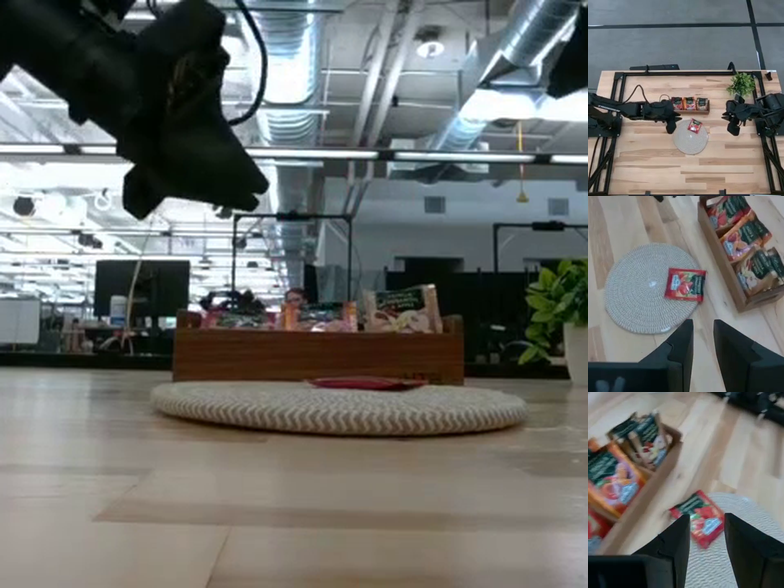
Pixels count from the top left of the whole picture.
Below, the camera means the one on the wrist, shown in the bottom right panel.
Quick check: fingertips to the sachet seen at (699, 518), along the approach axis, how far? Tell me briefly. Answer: Still 12.8 centimeters.
